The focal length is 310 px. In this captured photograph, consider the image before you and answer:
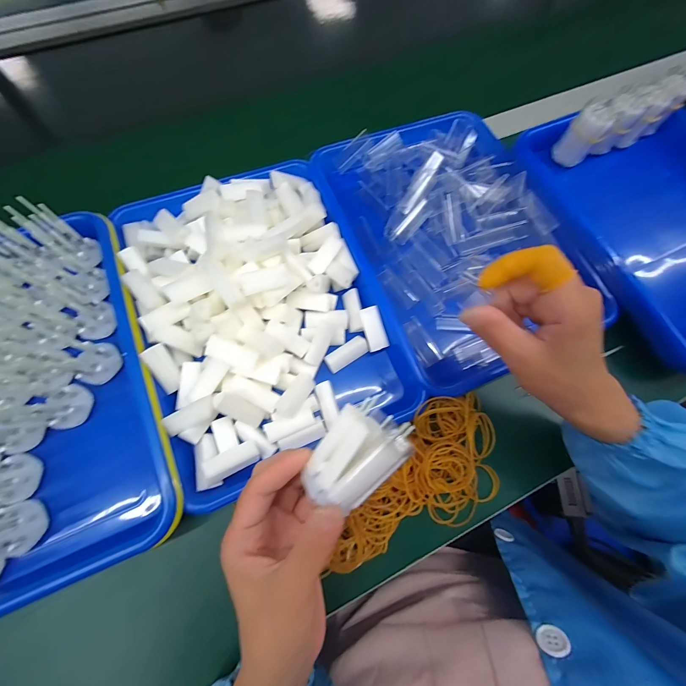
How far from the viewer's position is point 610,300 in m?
0.342

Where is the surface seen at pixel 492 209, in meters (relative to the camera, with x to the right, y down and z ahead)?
(0.176, -0.157, 0.362)

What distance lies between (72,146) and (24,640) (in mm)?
1548

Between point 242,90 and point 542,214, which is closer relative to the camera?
point 542,214

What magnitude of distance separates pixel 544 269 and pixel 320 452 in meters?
0.177

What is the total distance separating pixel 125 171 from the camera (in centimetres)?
144.0

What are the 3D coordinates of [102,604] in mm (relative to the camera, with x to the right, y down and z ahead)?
(-541, 586, 689)

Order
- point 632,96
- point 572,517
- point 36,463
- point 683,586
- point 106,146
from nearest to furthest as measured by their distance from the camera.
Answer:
point 683,586
point 36,463
point 632,96
point 572,517
point 106,146

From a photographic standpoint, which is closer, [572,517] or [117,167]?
[572,517]

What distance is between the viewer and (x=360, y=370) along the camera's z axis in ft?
1.055

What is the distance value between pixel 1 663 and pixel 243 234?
869 mm

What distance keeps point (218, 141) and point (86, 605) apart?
197.2 cm

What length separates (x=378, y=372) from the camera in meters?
0.325

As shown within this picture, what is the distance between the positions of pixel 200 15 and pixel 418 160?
1.717 meters

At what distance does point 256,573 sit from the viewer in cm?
18.4

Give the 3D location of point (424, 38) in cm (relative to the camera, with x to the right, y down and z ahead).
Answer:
(39.1, -145.3, 146.5)

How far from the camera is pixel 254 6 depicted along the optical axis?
1372 mm

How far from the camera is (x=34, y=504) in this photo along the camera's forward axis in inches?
10.04

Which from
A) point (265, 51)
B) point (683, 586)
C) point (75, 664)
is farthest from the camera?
point (265, 51)

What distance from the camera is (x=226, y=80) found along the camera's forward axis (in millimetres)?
1554

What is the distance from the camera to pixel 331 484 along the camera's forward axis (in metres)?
0.182

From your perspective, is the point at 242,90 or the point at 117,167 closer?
the point at 117,167

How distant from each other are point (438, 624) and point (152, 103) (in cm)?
217.5
